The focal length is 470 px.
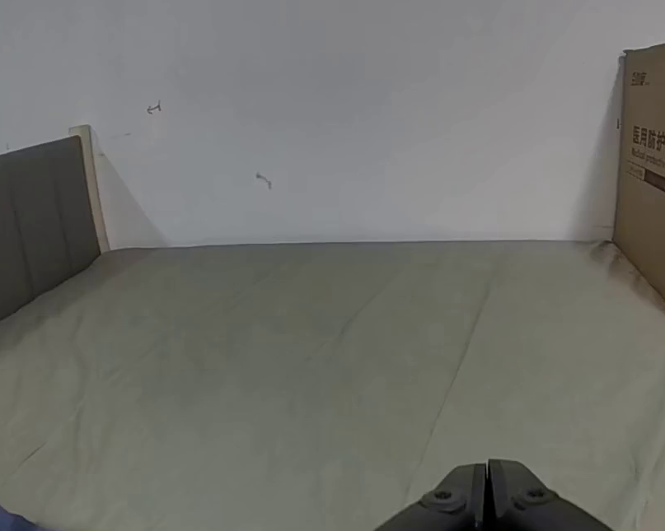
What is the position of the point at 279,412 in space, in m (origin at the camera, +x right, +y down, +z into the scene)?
(-0.073, 0.181, 0.579)

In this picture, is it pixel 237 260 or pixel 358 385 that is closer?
pixel 358 385

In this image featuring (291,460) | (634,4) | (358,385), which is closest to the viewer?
(291,460)

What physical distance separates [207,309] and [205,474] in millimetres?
457

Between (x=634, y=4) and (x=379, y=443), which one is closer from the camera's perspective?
(x=379, y=443)

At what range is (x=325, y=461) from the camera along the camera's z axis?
19.10 inches

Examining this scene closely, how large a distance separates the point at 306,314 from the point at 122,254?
813mm

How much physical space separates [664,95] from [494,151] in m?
0.446

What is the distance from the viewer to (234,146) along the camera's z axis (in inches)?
49.28

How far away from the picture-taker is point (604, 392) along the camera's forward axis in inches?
19.84

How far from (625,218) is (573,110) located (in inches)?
11.74

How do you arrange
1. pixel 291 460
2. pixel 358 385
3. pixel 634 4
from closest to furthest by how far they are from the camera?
pixel 291 460, pixel 358 385, pixel 634 4

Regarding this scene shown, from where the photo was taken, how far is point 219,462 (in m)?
0.503

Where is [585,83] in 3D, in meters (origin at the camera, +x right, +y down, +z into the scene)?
(0.581, -0.451, 0.952)

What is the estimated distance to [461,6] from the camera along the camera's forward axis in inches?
38.40

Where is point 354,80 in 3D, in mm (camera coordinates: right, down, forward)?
(35, -452, 1108)

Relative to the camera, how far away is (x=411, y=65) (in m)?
1.058

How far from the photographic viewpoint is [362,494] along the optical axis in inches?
16.98

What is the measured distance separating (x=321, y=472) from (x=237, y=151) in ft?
3.184

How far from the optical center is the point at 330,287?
941 millimetres

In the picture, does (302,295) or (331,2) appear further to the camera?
(331,2)

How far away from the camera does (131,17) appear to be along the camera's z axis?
1.210 meters

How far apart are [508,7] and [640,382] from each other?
35.17 inches
